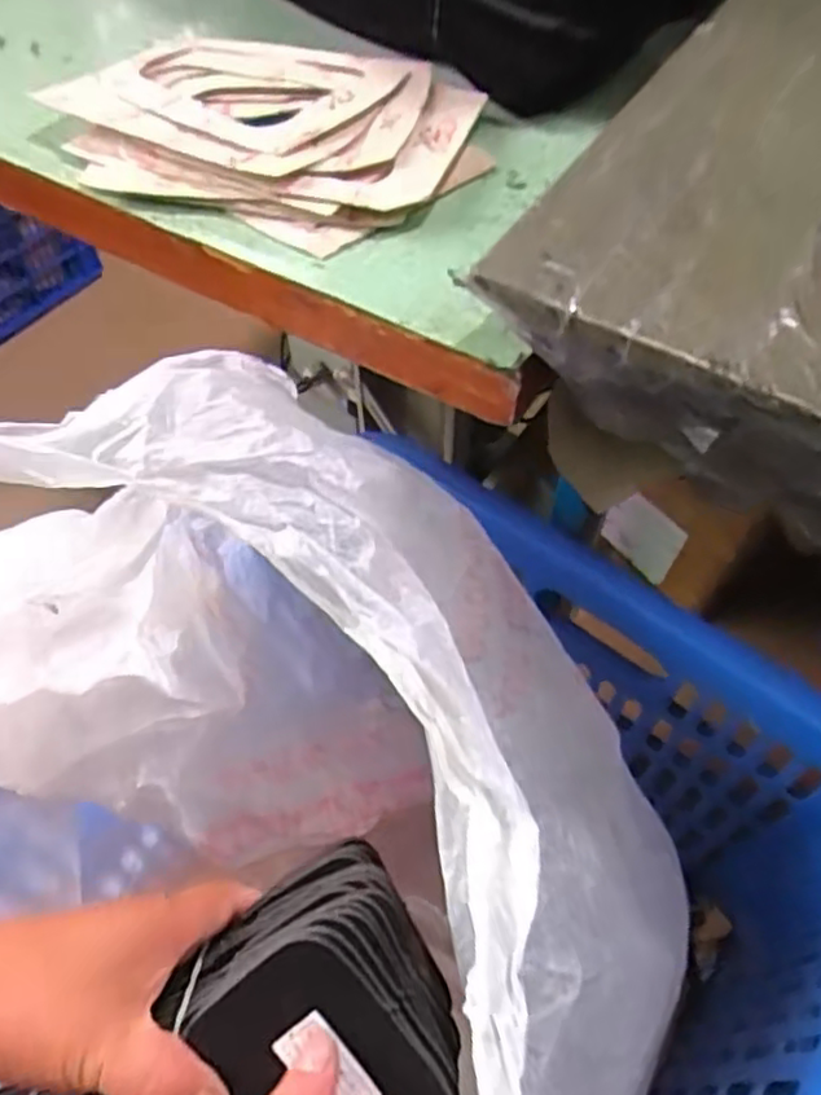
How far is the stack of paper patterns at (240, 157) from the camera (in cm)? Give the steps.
Edges: (41, 104), (487, 155)
Actual size ≈ 26.1 cm
Size in pixels = √((487 − 41)² + (155 − 104)²) = 449 px
Focal length ≈ 790 px
Distance from the camera = focal length × actual size / size in pixels = 790 × 26.1 / 449 = 45.9 cm
